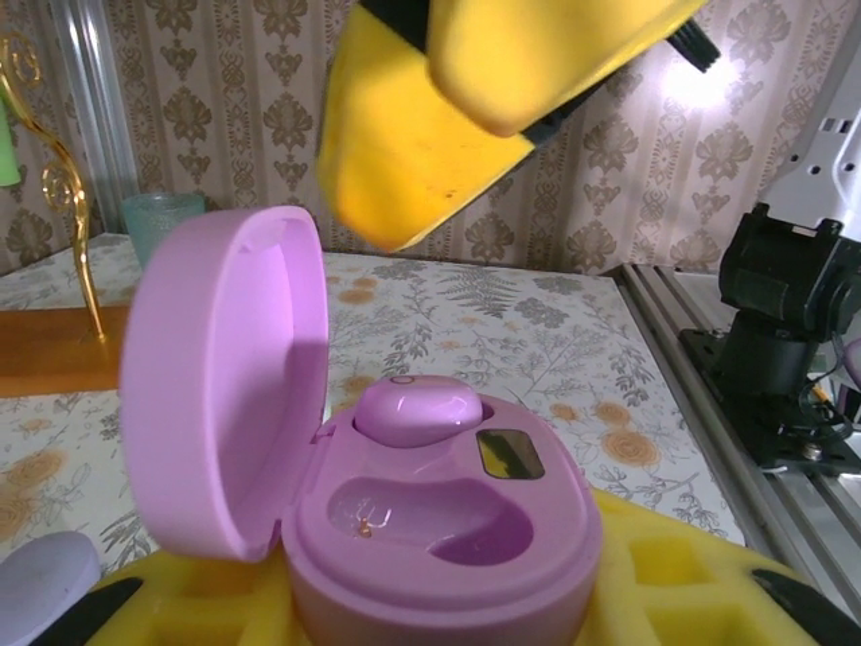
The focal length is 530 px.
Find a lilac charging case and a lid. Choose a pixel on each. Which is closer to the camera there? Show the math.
Lilac charging case: pixel (432, 514), depth ~ 6.7 cm
Lid: pixel (195, 350), depth ~ 4.4 cm
Depths: 4.4 < 6.7
Closer: lid
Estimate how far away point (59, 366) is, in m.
0.404
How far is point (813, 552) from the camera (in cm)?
30.2
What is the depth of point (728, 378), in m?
0.436
